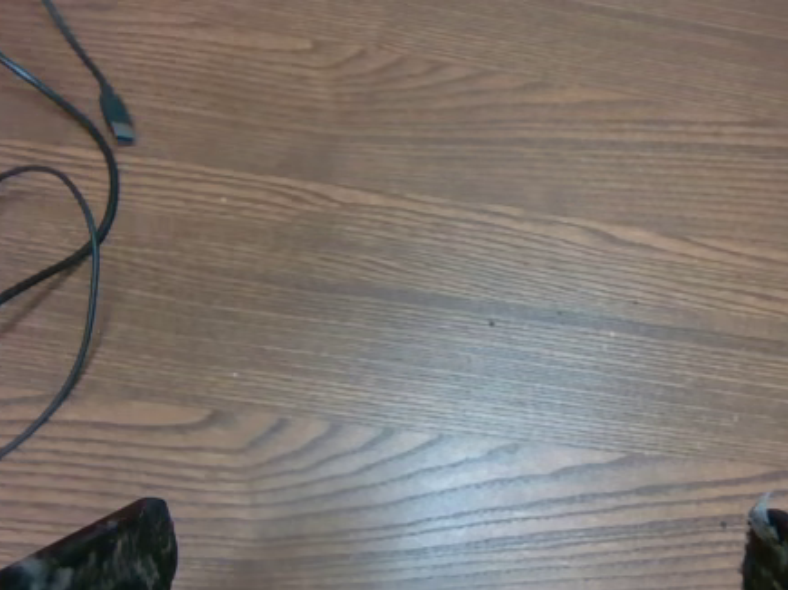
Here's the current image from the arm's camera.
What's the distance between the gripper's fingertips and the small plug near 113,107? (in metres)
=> 0.415
